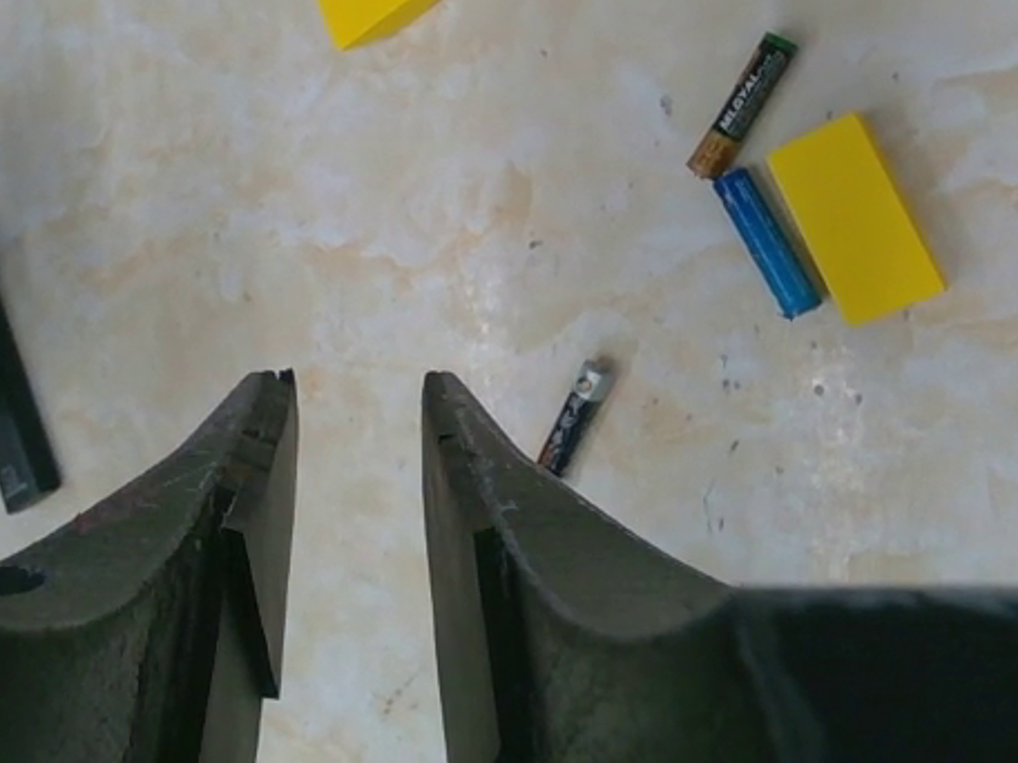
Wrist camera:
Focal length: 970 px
Q: Could you tell me how long the yellow block @ column 847, row 208 is in the real world (inches)? No need to be exact.
A: 2 in
